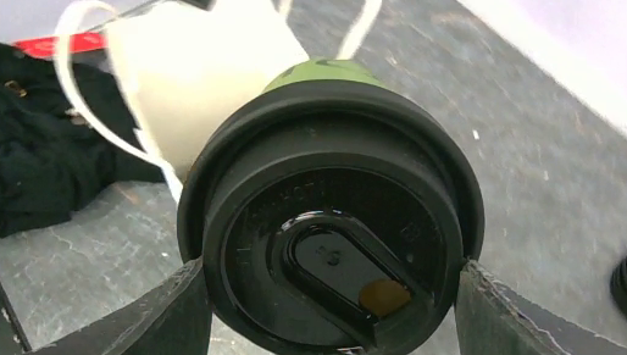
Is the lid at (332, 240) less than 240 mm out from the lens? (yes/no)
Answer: yes
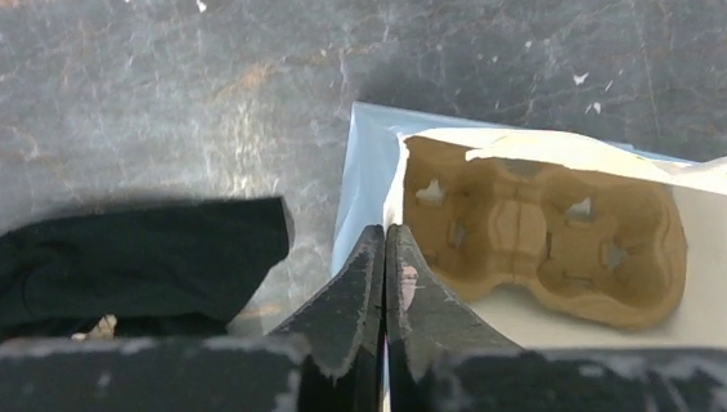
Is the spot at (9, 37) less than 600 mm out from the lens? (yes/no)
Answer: yes
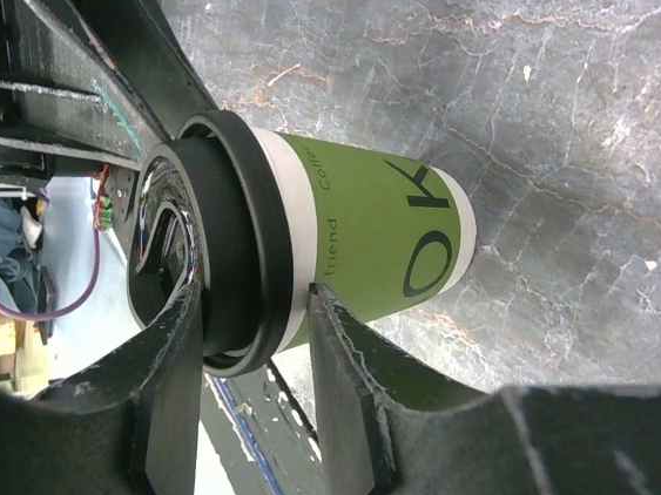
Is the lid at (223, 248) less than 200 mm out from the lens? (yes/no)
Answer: yes
